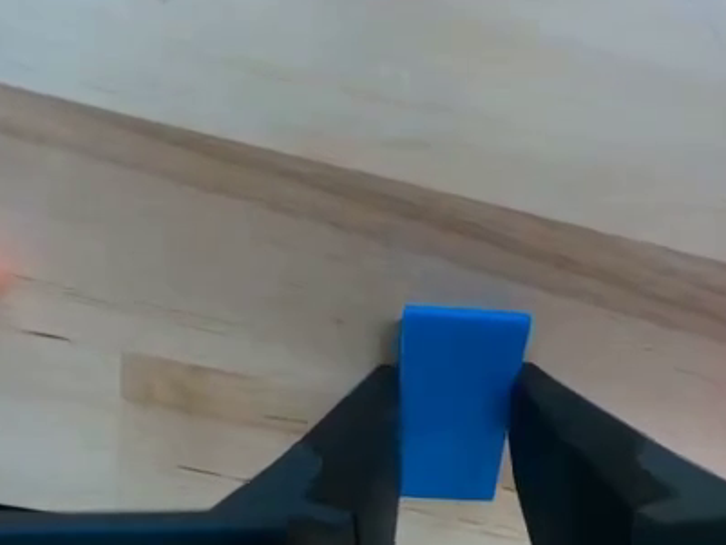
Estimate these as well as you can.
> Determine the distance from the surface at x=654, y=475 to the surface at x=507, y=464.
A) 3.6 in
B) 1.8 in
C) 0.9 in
B)
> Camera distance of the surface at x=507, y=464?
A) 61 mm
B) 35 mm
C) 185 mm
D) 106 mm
D)
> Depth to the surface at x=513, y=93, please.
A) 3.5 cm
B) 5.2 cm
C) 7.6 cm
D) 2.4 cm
C)
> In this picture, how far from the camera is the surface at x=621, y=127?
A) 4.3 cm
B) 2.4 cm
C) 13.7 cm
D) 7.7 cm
D)
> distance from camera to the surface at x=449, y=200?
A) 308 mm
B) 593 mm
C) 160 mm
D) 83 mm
D)
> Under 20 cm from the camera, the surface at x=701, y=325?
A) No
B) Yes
B)
